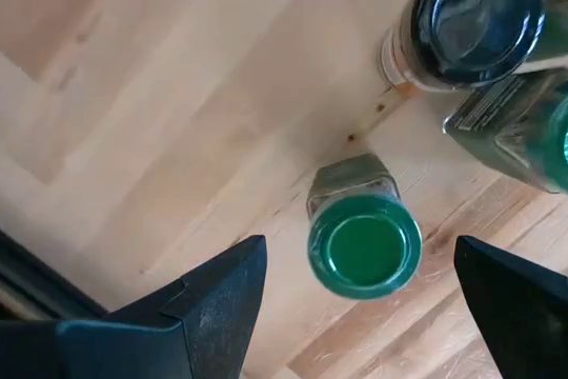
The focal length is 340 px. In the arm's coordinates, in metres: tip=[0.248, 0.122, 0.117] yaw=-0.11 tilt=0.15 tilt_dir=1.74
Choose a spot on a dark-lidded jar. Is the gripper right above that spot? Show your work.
Dark-lidded jar: pixel (480, 38)
Going straight down, the gripper lands at: (359, 226)
Error right in the image ≈ 0.040 m
Error up in the image ≈ 0.068 m
Image right, in the arm's axes = (cos(yaw), sin(yaw)) = (cos(-0.11), sin(-0.11)) = (0.994, -0.110)
Image up, in the arm's axes = (-sin(yaw), cos(yaw)) = (0.110, 0.994)
Move = error right · image right + error up · image up = 0.040 · (0.994, -0.110) + 0.068 · (0.110, 0.994) = (0.047, 0.063) m
New position = tip + move = (0.248, 0.122) + (0.047, 0.063) = (0.295, 0.185) m
Distance to move = √(0.047² + 0.063²) = 0.079 m
Lined up (within 0.02 m)? 0.079 ≥ 0.02, so no
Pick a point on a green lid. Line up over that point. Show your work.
Green lid: pixel (363, 250)
Going straight down, the gripper lands at: (359, 226)
Error right in the image ≈ 0.001 m
Error up in the image ≈ -0.010 m
Image right, in the arm's axes = (cos(yaw), sin(yaw)) = (cos(-0.11), sin(-0.11)) = (0.994, -0.110)
Image up, in the arm's axes = (-sin(yaw), cos(yaw)) = (0.110, 0.994)
Move = error right · image right + error up · image up = 0.001 · (0.994, -0.110) + (-0.010) · (0.110, 0.994) = (0.000, -0.010) m
New position = tip + move = (0.248, 0.122) + (0.000, -0.010) = (0.248, 0.112) m
Distance to move = √(0.000² + (-0.010)²) = 0.010 m
Already lined up (within 0.02 m)? 0.010 < 0.02, so yes
